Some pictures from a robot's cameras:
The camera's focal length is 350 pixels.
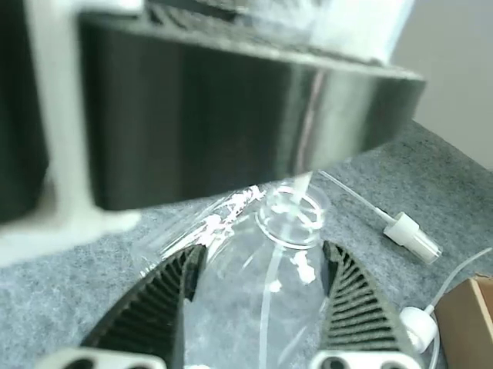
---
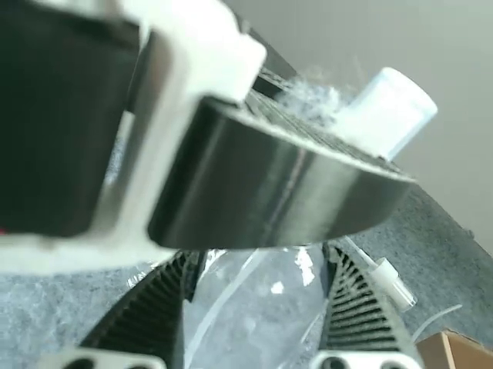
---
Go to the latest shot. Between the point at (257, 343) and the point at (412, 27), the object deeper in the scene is the point at (412, 27).
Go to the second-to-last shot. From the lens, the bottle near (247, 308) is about 0.209 meters away.
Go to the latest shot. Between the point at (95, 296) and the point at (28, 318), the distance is 0.032 meters.
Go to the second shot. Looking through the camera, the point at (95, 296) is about 0.192 meters away.
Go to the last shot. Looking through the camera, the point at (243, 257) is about 0.111 meters away.
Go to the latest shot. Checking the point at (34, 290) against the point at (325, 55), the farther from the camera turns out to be the point at (325, 55).
